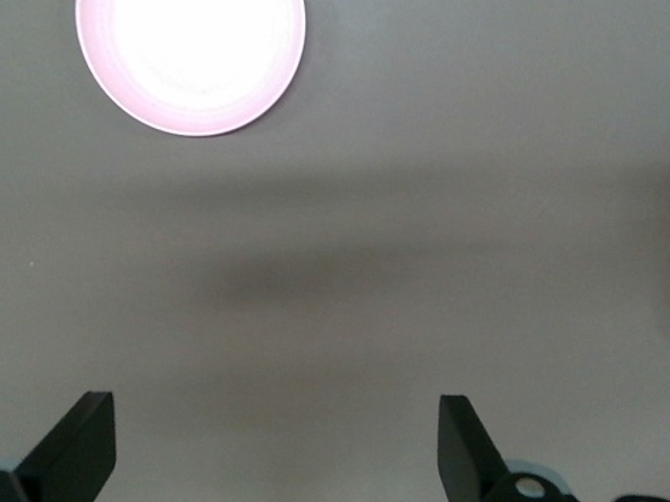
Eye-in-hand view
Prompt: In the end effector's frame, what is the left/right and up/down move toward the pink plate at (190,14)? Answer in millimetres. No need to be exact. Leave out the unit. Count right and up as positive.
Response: [-99, 196]

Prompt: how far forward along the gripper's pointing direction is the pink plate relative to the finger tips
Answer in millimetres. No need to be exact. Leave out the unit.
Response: 341

